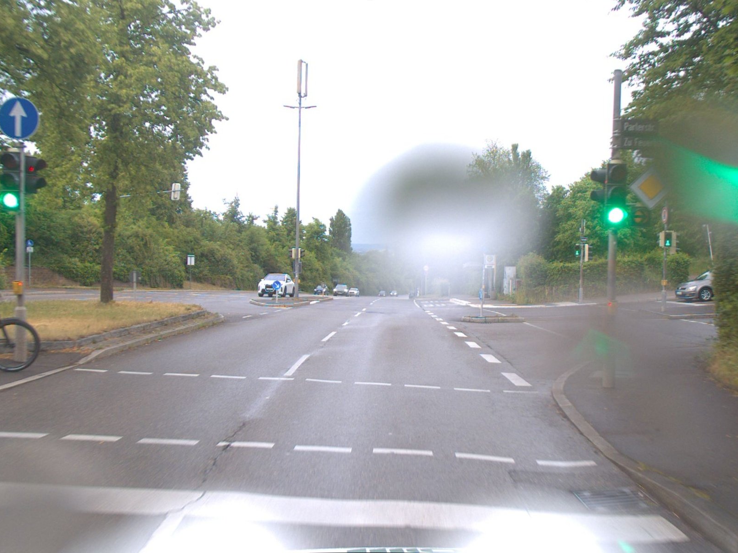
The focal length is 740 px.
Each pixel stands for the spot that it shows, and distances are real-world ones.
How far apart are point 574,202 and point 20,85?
43.9 meters

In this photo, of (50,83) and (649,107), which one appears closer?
(50,83)

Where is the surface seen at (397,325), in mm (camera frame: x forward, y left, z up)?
(25000, -948, -1549)

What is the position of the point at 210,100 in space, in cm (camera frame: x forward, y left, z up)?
(2073, 442, 469)

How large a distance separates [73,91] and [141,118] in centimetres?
743

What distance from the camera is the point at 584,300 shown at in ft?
130

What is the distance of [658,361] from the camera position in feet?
46.3

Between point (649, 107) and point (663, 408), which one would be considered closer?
point (663, 408)

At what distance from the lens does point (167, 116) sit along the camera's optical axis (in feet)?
64.4

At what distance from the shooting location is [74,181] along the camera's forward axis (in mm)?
18372

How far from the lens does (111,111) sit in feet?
58.9

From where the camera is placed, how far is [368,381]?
1121 centimetres

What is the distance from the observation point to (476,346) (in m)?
17.9

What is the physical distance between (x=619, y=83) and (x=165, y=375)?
7688mm

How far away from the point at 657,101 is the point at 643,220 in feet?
113

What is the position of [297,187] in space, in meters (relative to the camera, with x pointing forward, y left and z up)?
(46.78, 4.47, 5.36)

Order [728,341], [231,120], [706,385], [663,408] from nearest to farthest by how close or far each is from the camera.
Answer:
1. [663,408]
2. [706,385]
3. [728,341]
4. [231,120]

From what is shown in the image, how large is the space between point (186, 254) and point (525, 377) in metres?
63.6

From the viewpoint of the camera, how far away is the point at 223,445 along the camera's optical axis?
6842 millimetres

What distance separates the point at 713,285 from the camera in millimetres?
12223

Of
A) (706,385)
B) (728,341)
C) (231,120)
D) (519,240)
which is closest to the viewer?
(706,385)

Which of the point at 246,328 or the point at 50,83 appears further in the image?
the point at 246,328

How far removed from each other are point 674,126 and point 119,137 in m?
14.3
